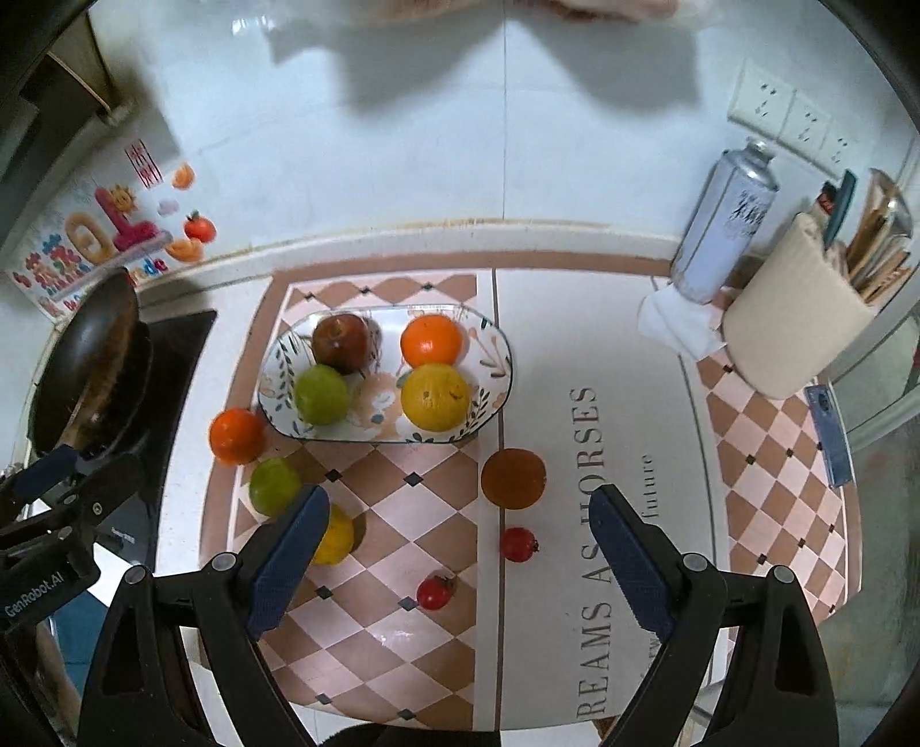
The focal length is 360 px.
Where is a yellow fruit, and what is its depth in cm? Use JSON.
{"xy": [436, 392], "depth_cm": 29.9}
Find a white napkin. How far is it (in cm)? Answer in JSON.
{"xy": [672, 320], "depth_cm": 38.4}
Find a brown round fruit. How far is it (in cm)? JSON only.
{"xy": [340, 338], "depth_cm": 33.9}
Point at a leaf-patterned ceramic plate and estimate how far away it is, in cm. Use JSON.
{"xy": [375, 418], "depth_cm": 35.5}
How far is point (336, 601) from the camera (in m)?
0.28
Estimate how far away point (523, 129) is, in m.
0.31
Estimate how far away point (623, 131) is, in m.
0.29
